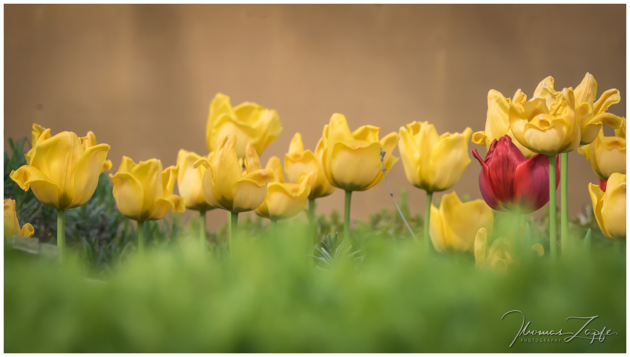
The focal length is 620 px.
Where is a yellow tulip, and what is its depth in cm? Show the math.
Position in the image: (62, 170)
Edge pixels: (18, 184), (108, 150)
Size in the image = √((108 − 18)² + (184 − 150)²) = 96 px
Actual size ≈ 7.6 cm
Distance = focal length × actual size ÷ size in the image = 620 × 7.6 ÷ 96 = 49.1 cm
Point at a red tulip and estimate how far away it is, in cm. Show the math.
Position in the image: (514, 178)
Edge pixels: (472, 154), (549, 196)
Size in the image = √((549 − 472)² + (196 − 154)²) = 88 px
Actual size ≈ 6.9 cm
Distance = focal length × actual size ÷ size in the image = 620 × 6.9 ÷ 88 = 48.6 cm
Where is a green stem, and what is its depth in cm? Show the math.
Position in the image: (552, 208)
Edge pixels: (552, 155), (552, 259)
Size in the image = 259 − 155 = 104 px
Actual size ≈ 7.8 cm
Distance = focal length × actual size ÷ size in the image = 620 × 7.8 ÷ 104 = 46.5 cm
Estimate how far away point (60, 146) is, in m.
0.483
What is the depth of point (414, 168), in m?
0.583
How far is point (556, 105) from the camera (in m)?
0.466
